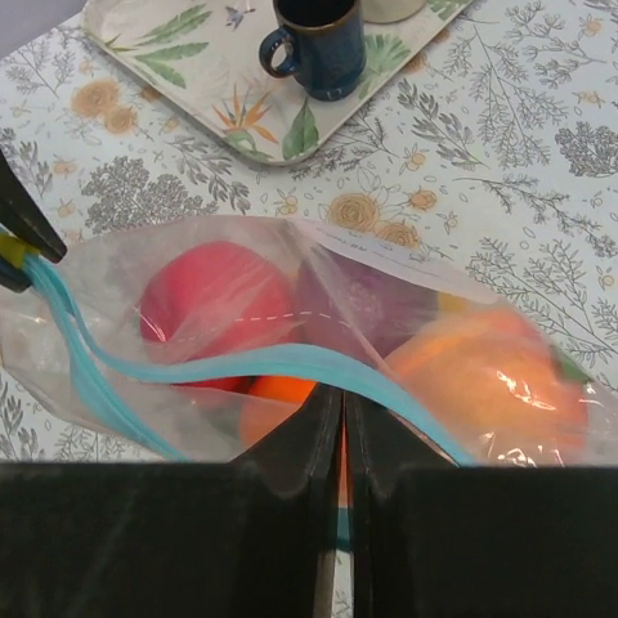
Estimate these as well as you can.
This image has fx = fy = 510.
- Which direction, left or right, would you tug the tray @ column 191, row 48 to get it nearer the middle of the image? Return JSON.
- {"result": "right"}
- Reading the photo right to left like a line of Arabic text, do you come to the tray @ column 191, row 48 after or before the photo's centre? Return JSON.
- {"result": "after"}
